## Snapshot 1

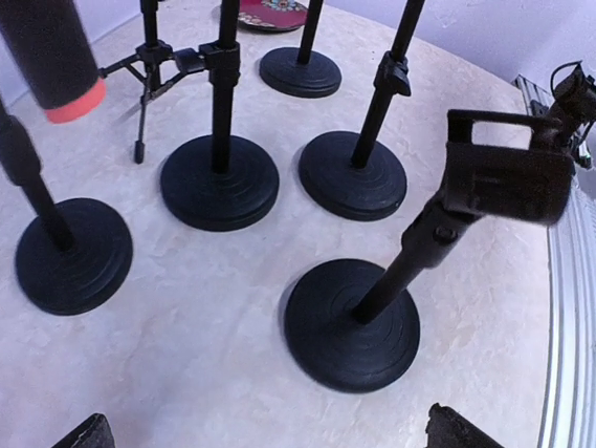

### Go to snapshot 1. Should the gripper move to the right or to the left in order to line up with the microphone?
left

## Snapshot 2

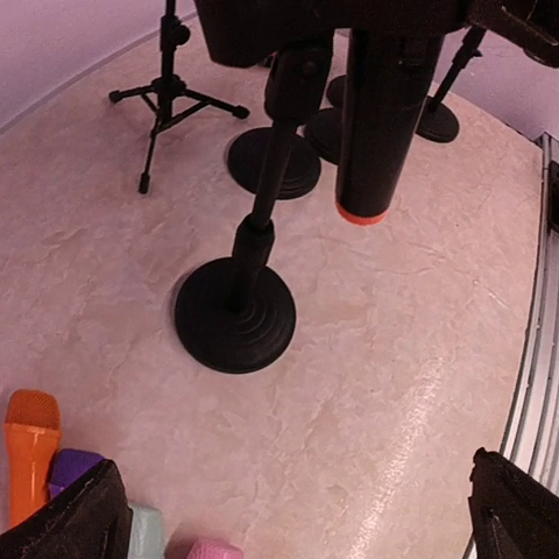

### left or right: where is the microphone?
right

